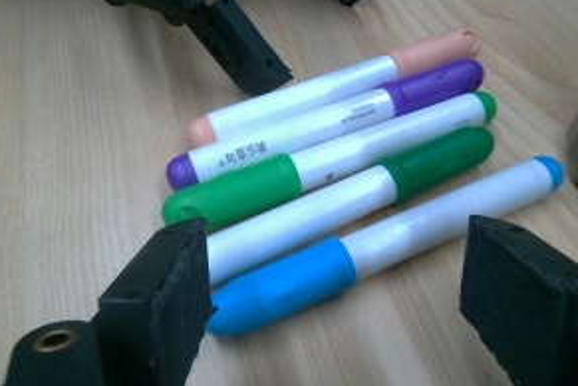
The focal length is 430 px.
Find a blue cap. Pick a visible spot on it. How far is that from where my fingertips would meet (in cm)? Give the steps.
Where the fingertips would meet: at (333, 240), depth ≈ 11.2 cm
Blue cap: at (304, 279), depth ≈ 12.8 cm
Forward = object depth − fingertip depth = 12.8 − 11.2 = 1.6 cm
Right of the fingertips ≈ -0.7 cm
Down from the fingertips ≈ 1.3 cm
Straight-line distance = √(forward² + right² + down²) = √(1.6² + (-0.7)² + 1.3²) = 2.2 cm
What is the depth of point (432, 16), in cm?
22.2
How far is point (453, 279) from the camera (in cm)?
14.5
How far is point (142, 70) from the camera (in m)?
0.196
